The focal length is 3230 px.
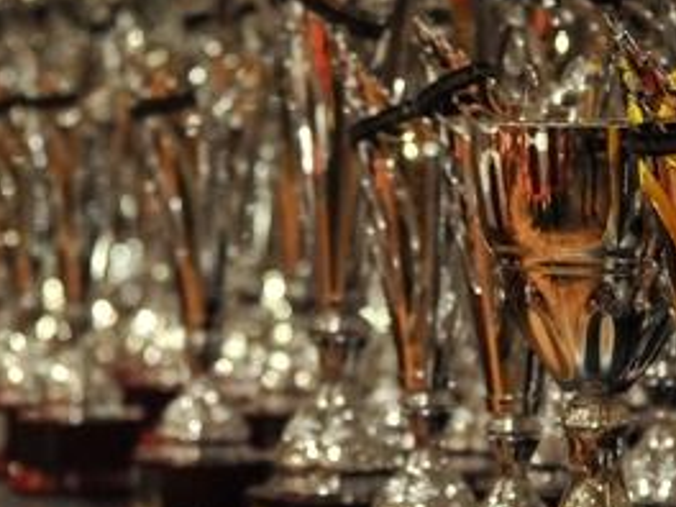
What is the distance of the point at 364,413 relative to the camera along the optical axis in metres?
2.74

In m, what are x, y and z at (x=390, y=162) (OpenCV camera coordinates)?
(0.04, -0.07, 2.41)

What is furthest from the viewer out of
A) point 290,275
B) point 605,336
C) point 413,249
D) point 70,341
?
point 70,341

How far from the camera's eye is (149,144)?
3.35 metres

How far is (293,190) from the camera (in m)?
2.98

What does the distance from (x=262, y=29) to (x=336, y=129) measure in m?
0.72

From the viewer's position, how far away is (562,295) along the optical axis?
192 cm

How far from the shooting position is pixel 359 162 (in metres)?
2.46

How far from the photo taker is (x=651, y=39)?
7.51ft

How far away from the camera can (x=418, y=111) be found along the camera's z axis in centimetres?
221

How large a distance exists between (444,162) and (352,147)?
0.65 feet

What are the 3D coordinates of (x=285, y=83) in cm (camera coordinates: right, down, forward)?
(-4, -15, 276)

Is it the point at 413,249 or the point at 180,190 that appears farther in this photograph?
the point at 180,190

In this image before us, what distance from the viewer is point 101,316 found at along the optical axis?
3.97 metres

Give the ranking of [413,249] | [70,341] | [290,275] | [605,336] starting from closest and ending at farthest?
[605,336], [413,249], [290,275], [70,341]

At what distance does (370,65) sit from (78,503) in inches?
39.1

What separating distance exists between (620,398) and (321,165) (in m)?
0.77

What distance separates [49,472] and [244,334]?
0.86 feet

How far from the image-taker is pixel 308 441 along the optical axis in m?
2.69

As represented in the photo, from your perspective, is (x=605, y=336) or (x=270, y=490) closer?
(x=605, y=336)

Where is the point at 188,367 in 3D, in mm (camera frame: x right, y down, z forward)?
(-152, 115, 3277)

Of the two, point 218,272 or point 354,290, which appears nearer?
point 354,290

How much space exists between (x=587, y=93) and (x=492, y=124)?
0.93 ft
